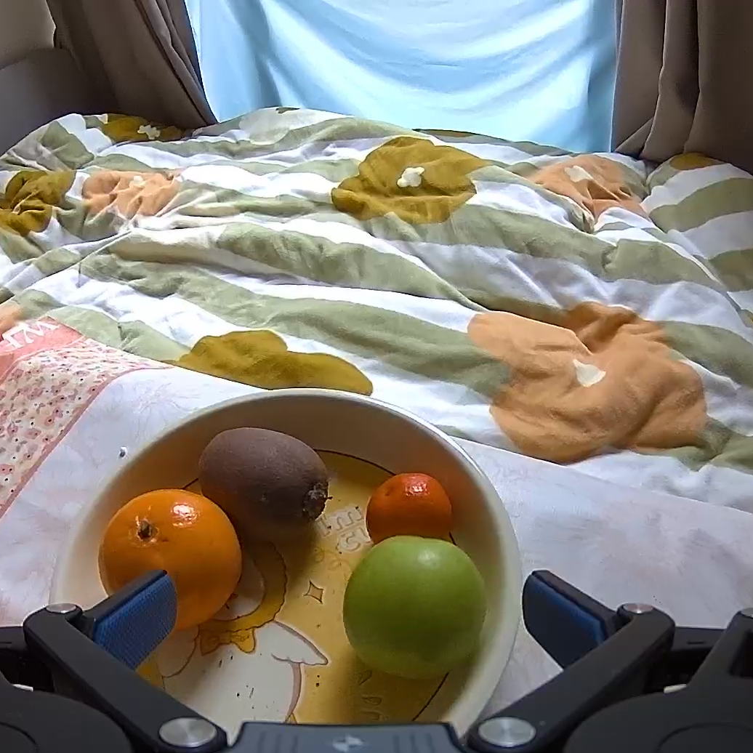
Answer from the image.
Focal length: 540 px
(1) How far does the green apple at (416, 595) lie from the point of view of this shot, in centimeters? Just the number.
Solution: 17.7
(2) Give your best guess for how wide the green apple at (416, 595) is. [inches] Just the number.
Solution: 2.0
